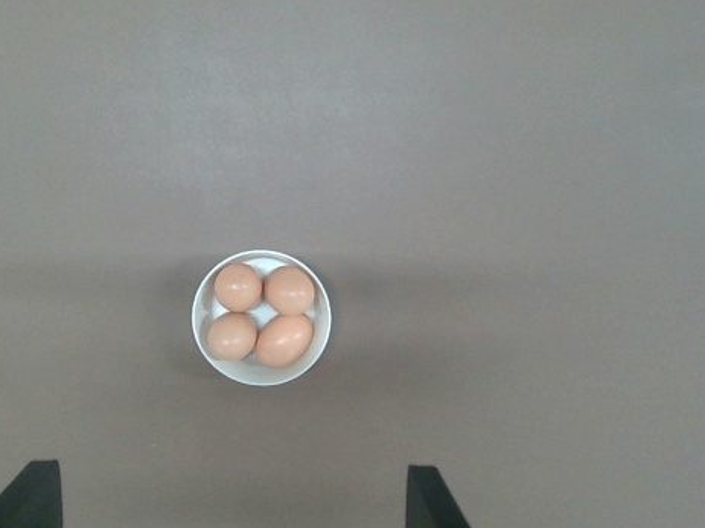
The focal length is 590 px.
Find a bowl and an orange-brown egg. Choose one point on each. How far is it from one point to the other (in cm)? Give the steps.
Bowl: pixel (245, 370), depth: about 51.6 cm
Orange-brown egg: pixel (232, 335), depth: about 49.7 cm
Gap in the image plane: about 3.4 cm
Depth gap = 51.6 - 49.7 = 1.9 cm
Total distance = sqrt(gap in the image plane^2 + depth gap^2) = sqrt(3.4^2 + 1.9^2) = 3.9 cm
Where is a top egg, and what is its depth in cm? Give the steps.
Location: (238, 285)
Edge pixels: (238, 264), (238, 311)
Size in pixels = 311 - 264 = 47 px
Physical size: about 4.0 cm
Depth = focal length * physical size / size in pixels = 590 * 4.0 / 47 = 50.2 cm
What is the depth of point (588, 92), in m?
0.518
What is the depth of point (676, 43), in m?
0.511
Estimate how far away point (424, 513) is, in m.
0.127
